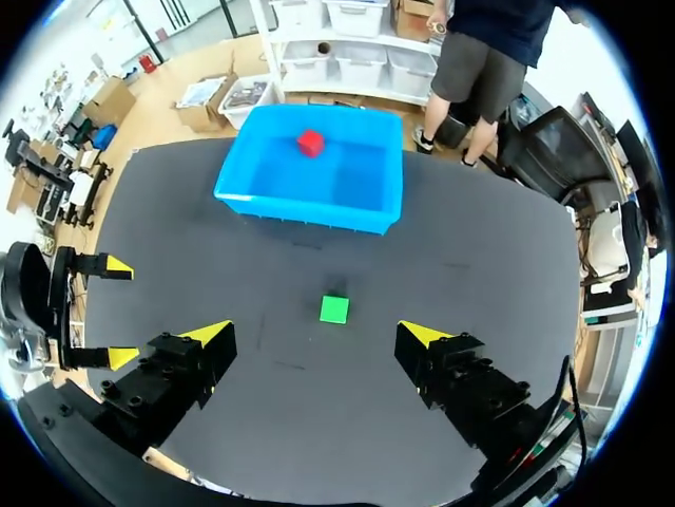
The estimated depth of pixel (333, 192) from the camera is 311 mm.
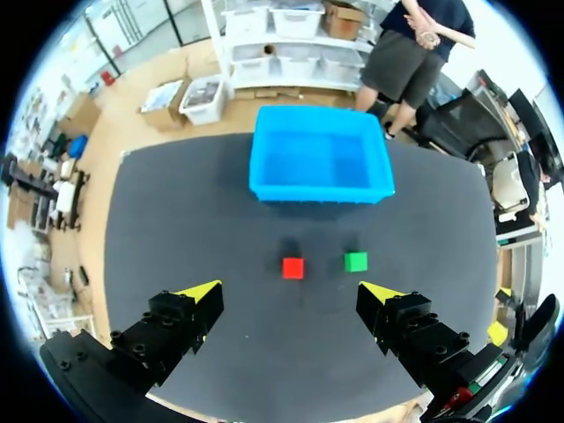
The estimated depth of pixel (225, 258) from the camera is 301 mm.
